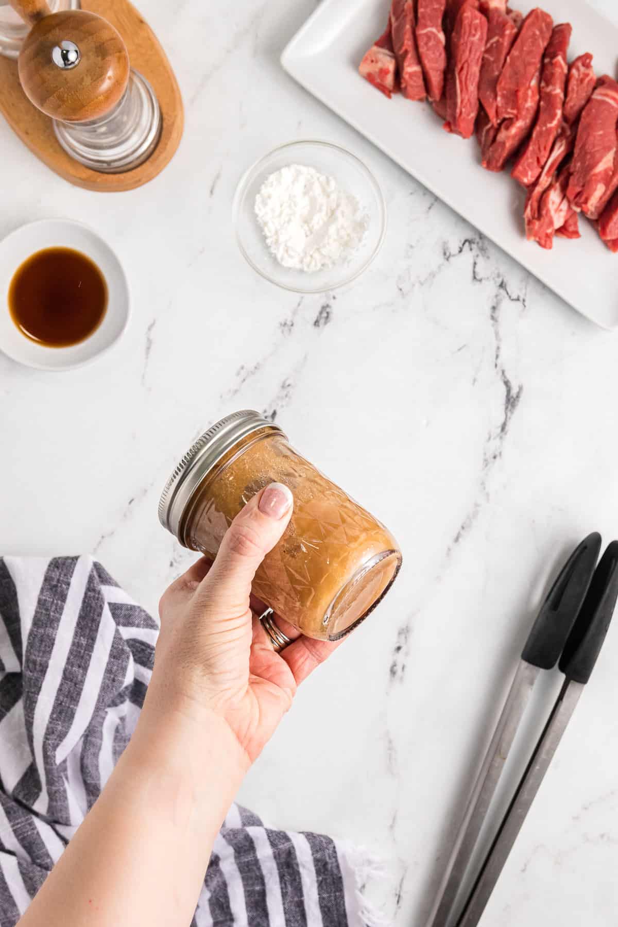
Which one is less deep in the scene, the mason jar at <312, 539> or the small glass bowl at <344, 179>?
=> Looks like the mason jar.
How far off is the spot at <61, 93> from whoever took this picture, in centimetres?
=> Close to 60.1 centimetres.
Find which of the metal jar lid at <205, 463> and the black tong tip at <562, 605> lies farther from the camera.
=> The black tong tip.
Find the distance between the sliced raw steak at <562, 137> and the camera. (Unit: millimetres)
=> It's 697 millimetres away.
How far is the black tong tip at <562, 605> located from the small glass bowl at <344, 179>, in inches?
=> I get 11.8 inches.
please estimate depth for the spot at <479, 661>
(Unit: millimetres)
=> Roughly 723 millimetres.
